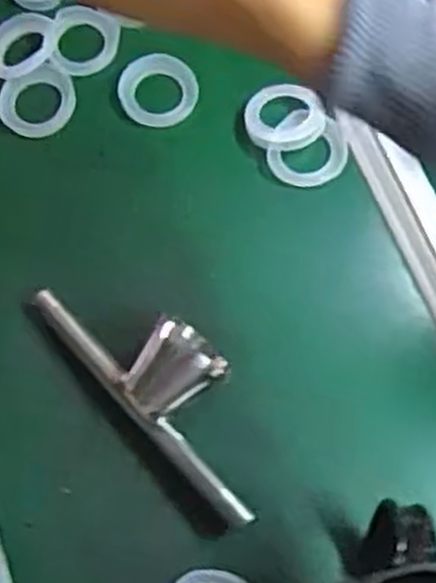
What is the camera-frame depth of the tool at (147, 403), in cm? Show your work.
Edges: (43, 289), (252, 523)
True span parallel to the image plane ≈ 20.2 cm
Span in the image = √((252 − 43)² + (523 − 289)²) = 314 px
Focal length ≈ 830 px
Distance = focal length × true span ÷ span in the image = 830 × 20.2 ÷ 314 = 53.4 cm
